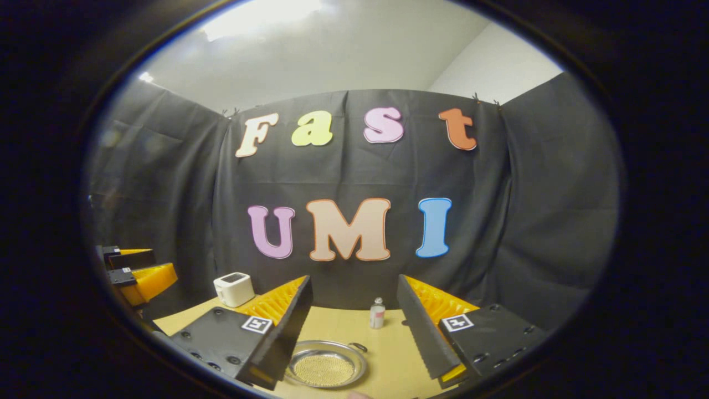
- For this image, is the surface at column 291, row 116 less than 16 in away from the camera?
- no
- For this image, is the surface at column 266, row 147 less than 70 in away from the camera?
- yes
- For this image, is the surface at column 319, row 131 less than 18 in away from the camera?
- no
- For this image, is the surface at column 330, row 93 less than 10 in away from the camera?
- no
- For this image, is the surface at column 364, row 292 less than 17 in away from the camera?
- no
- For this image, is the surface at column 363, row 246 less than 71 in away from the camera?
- yes
